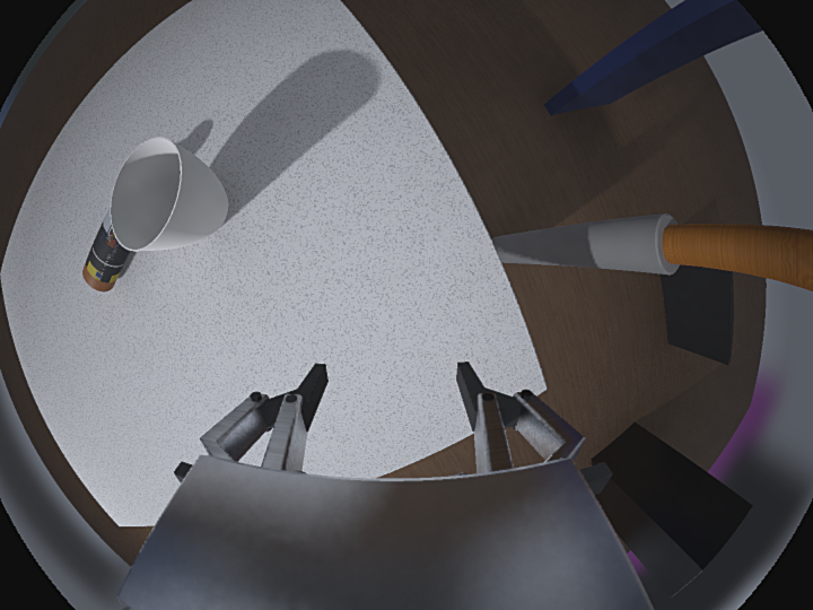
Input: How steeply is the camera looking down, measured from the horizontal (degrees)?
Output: About 79 deg
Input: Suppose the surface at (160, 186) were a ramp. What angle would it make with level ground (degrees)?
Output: About 80 deg
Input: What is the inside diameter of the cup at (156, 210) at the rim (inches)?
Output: About 3 inches
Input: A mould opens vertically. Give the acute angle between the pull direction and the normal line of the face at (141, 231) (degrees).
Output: About 86 deg
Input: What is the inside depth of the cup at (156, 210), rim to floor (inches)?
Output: About 4 inches
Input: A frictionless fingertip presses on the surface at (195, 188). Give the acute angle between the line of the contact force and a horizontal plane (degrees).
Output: About 2 deg
